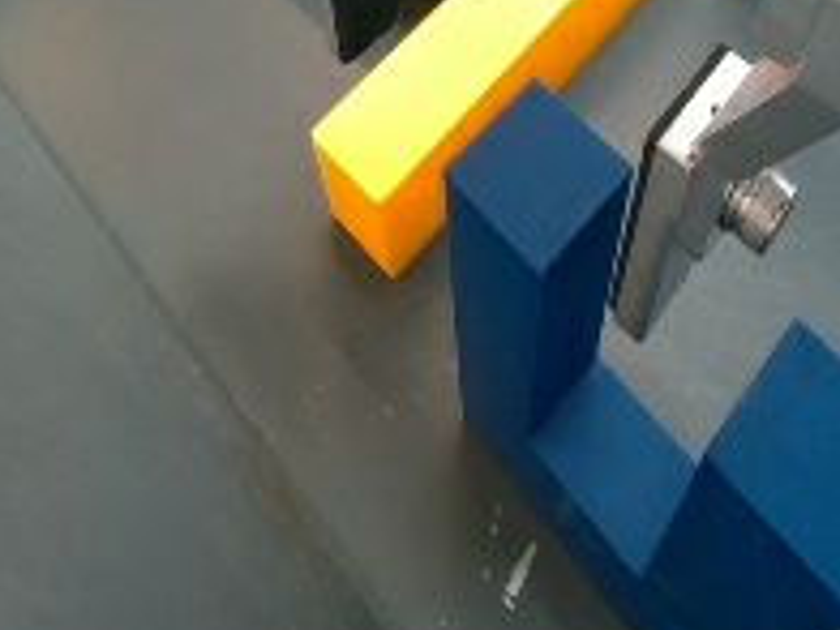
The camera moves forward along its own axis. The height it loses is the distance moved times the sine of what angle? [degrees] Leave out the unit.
60
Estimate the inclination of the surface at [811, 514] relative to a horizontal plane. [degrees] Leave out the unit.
1
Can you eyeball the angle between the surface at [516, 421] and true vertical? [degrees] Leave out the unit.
0
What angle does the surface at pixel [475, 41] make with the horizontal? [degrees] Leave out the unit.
1
